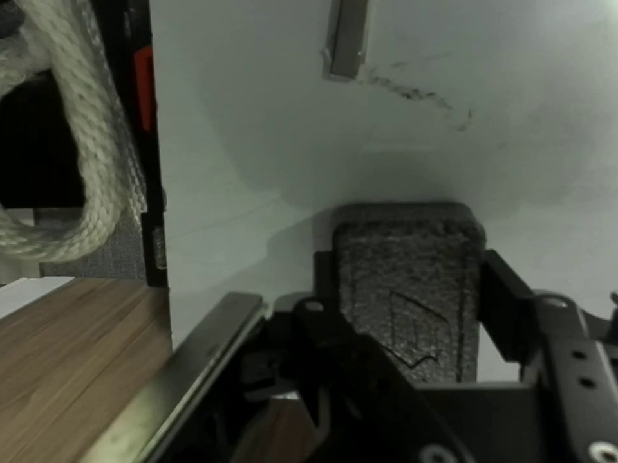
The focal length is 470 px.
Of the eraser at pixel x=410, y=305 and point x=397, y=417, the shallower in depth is point x=397, y=417.
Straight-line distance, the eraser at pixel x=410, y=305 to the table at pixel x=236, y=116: 9 centimetres.
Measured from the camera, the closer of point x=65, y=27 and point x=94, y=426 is point x=65, y=27.
